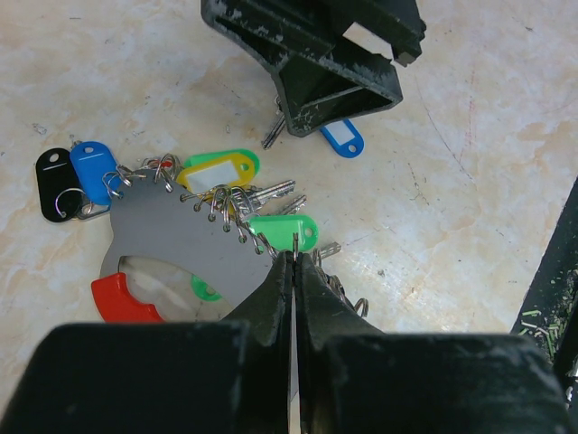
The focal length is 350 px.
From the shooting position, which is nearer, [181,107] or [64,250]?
[64,250]

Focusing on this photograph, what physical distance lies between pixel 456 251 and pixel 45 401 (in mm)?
234

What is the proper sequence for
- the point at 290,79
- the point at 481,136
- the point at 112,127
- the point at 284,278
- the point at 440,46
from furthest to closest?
the point at 440,46
the point at 481,136
the point at 112,127
the point at 290,79
the point at 284,278

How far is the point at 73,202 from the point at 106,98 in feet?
0.250

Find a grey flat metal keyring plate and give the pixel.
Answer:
[172,234]

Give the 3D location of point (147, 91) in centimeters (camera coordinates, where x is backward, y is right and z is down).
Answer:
(-23.7, -9.9, -8.5)

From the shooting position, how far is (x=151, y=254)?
19.9cm

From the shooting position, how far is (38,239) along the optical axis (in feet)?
0.648

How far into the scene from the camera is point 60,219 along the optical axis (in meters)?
0.199

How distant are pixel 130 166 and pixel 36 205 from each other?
5.6 centimetres

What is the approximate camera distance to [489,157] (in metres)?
0.254

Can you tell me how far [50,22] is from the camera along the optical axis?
0.245 m

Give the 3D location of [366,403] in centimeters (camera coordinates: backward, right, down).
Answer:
(-3.0, 0.6, 1.6)

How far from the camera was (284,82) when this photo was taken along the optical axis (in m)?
0.175

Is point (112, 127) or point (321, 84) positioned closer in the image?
point (321, 84)

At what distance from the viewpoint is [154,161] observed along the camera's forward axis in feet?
0.722

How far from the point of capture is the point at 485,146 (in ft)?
0.842

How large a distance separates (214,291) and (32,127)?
0.155m
